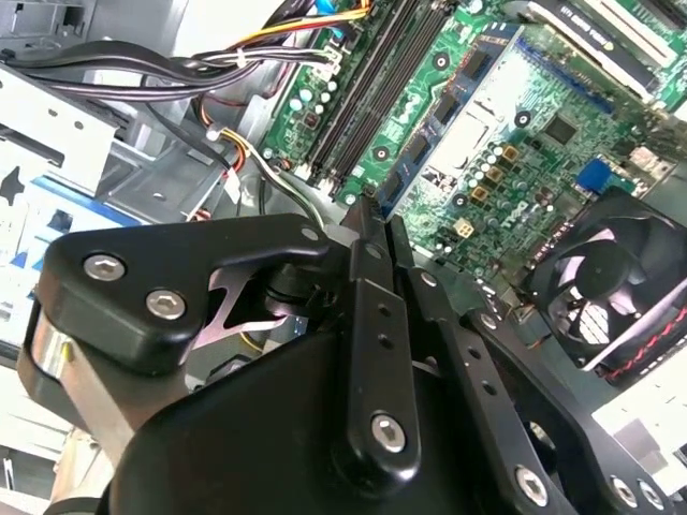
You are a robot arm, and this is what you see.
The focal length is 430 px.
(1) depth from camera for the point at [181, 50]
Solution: 11.9 inches.
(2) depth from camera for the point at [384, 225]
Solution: 6.0 inches.
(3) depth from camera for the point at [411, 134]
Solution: 12.3 inches.
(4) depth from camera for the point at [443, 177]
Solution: 12.8 inches.
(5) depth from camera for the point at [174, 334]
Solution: 2.7 inches.
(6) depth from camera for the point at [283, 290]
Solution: 4.3 inches.
